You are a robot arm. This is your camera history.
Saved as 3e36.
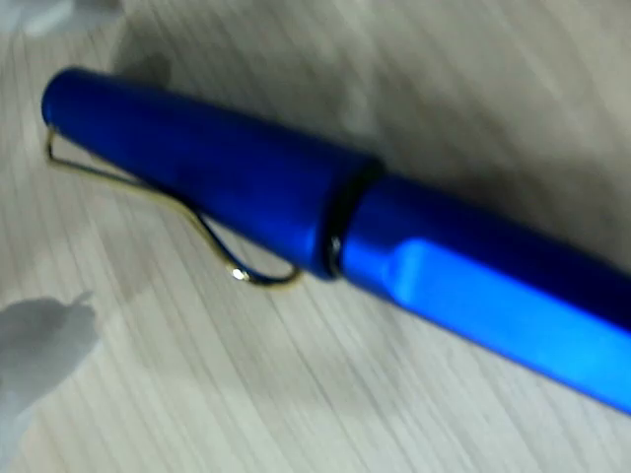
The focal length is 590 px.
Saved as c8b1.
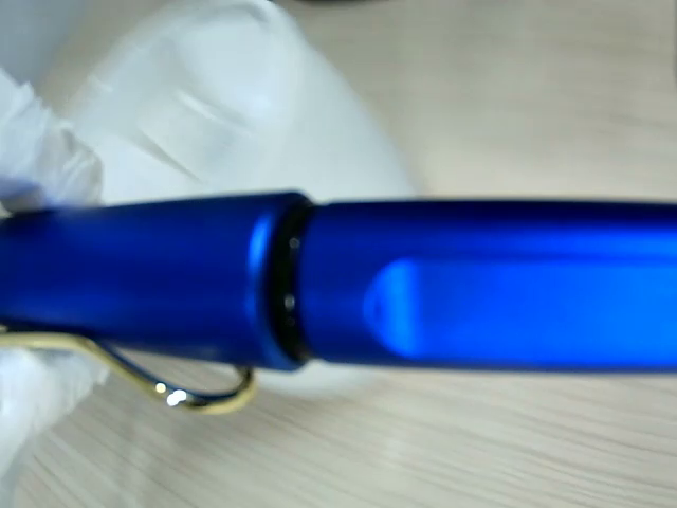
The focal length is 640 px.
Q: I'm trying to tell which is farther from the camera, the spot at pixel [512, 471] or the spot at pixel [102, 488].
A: the spot at pixel [102, 488]
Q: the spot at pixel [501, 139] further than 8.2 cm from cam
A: yes
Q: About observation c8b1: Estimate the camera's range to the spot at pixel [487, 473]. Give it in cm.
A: roughly 15.1 cm
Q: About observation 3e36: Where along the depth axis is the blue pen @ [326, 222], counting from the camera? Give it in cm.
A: roughly 6.0 cm
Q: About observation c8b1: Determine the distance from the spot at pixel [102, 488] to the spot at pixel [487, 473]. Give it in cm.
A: roughly 15.2 cm
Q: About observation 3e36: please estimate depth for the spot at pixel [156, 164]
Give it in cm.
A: roughly 7.0 cm
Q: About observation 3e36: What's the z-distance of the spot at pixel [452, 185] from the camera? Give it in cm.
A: roughly 6.7 cm
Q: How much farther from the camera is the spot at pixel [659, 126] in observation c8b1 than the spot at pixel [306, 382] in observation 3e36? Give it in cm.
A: 9.4 cm
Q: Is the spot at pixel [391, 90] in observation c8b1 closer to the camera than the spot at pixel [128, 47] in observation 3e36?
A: no
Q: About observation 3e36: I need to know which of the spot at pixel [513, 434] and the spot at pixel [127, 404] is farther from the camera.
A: the spot at pixel [127, 404]
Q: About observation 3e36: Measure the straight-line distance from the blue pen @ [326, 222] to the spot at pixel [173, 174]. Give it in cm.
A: roughly 2.2 cm
